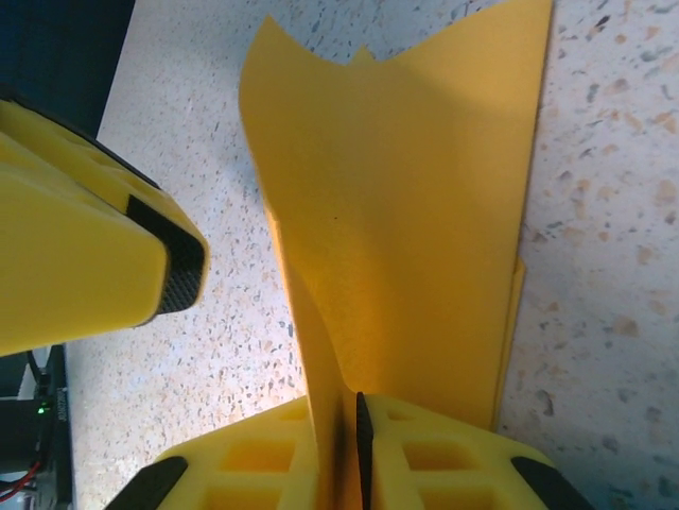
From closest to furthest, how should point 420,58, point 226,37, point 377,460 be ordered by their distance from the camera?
point 377,460 → point 420,58 → point 226,37

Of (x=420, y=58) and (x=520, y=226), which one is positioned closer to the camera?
(x=520, y=226)

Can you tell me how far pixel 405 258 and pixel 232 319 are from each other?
9.5cm

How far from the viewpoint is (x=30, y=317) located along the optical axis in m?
0.061

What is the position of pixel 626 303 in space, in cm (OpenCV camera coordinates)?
(4.8, 0.7, 7.0)

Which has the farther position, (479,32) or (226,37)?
(226,37)

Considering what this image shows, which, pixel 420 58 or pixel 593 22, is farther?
pixel 420 58

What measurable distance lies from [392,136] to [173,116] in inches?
9.08

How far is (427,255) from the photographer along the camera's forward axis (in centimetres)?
10.1

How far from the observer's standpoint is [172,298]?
0.090m

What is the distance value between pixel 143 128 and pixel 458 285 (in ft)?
1.131

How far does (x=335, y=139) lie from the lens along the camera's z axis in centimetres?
12.9

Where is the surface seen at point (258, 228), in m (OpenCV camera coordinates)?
(-0.034, -0.012, 0.171)

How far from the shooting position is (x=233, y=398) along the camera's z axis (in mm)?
162

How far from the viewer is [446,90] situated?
0.341 ft

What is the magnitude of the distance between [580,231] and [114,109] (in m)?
0.538

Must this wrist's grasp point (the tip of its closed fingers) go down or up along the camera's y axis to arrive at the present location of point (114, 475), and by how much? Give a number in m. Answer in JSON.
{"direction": "down", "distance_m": 0.100}

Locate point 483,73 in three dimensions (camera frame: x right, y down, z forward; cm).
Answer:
(3.3, -4.3, 9.7)

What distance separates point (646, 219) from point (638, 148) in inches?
0.52

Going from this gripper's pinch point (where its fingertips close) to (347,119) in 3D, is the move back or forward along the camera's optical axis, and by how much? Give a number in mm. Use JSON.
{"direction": "forward", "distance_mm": 35}

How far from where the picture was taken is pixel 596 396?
71mm

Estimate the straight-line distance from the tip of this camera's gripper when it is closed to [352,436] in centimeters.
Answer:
0.5

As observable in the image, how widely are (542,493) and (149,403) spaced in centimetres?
22.8

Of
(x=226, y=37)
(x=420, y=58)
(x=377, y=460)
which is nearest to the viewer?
(x=377, y=460)

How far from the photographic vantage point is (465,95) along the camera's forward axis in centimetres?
9.9

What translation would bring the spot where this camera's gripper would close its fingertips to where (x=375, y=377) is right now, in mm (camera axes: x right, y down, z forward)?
(7, -4, 14)

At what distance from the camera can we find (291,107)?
0.138m
